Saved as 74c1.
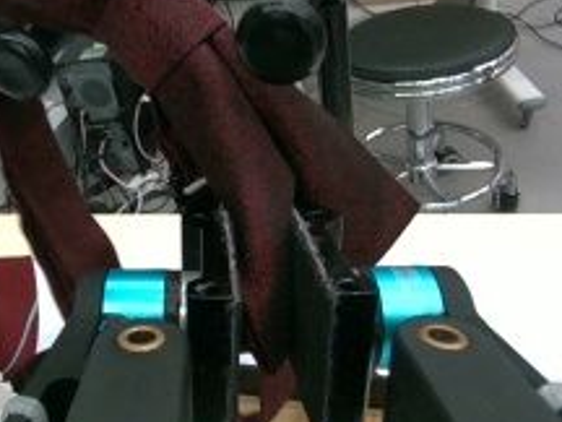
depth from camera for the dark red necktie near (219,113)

9.2 cm

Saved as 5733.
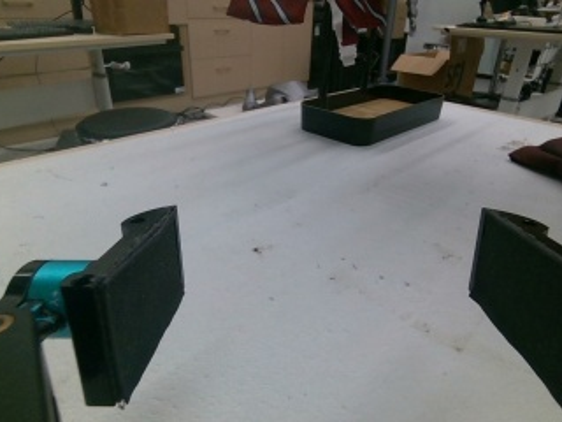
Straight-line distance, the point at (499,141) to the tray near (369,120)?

16.8 cm

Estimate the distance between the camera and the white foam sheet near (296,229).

25.4 cm

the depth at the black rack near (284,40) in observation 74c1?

7.9 cm

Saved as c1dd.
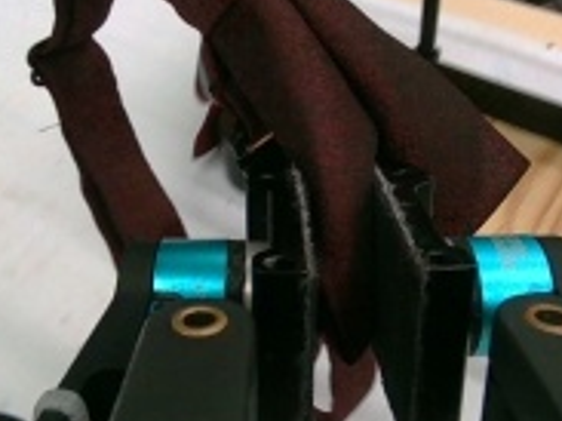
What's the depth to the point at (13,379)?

23.7 cm

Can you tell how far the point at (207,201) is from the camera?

29.3 cm

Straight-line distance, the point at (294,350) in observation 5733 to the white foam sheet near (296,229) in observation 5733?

10.1 cm

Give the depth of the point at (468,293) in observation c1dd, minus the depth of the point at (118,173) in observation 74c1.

-151.2 cm

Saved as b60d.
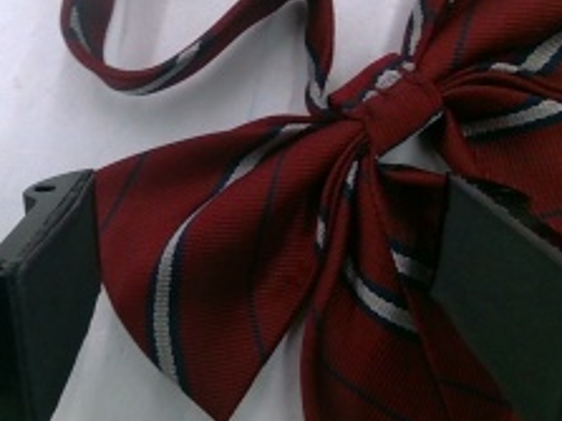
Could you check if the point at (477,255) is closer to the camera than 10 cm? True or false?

True

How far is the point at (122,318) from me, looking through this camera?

10.7 cm

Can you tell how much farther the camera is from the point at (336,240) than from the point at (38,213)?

2.8 cm

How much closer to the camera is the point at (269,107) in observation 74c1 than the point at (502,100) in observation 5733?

187.2 cm

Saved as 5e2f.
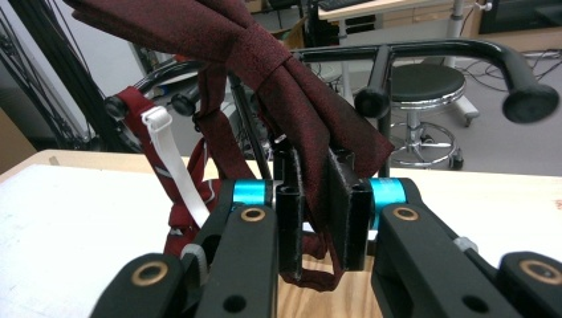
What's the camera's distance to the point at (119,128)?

135.7 cm

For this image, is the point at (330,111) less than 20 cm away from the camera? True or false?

True

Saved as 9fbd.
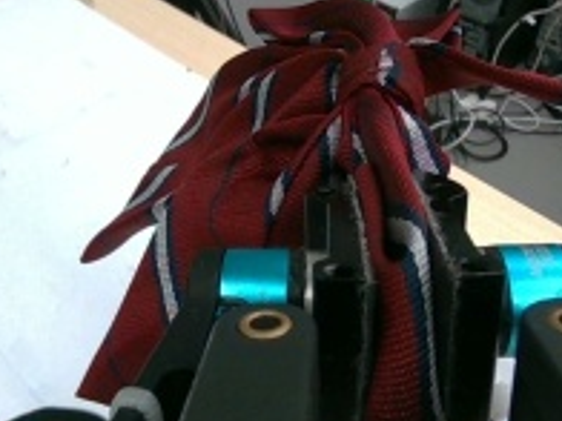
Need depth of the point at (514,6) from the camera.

139.4 cm

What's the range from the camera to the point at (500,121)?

146.4 cm

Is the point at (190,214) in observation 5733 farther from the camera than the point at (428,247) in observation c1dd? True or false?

True

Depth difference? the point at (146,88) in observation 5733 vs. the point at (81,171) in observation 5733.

226.5 cm

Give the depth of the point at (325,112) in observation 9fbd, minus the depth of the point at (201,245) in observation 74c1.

4.3 cm

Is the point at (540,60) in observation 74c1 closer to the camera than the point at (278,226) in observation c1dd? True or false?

False

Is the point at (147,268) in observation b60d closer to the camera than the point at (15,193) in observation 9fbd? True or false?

True

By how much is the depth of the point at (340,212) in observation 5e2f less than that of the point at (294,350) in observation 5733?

8.3 cm

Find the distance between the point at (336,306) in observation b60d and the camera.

10.6 cm

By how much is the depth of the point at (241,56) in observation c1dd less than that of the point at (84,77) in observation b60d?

2.3 cm

